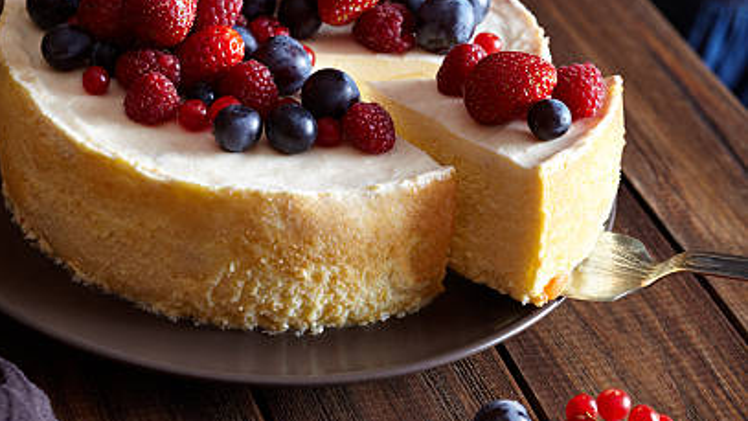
**Question:** The grey plate is how far from the camera? I need it in centimetres. Number only.
**Answer:** 68.5

**Question:** Give the depth of the round cheesecake relative to the camera. I need it in centimetres. Number only.
**Answer:** 67.3

**Question:** Next, the distance between the grey plate at pixel [102, 322] and the round cheesecake at pixel [269, 197]. I need it in centimetres. Number only.
**Answer:** 7.3

